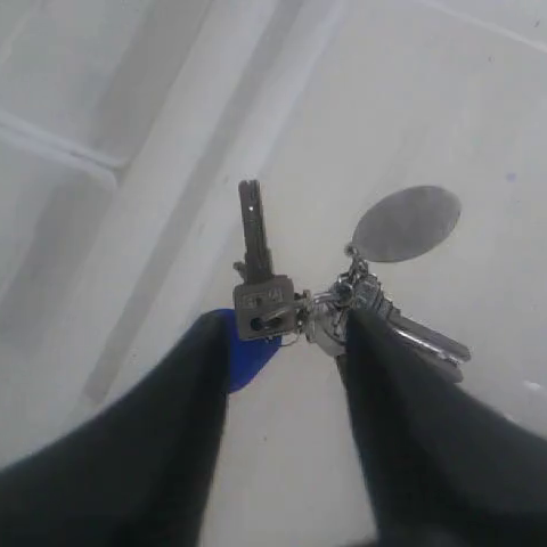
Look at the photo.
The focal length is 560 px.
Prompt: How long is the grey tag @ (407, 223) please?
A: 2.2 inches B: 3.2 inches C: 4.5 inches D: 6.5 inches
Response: A

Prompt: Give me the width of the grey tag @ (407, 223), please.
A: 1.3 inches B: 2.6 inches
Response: A

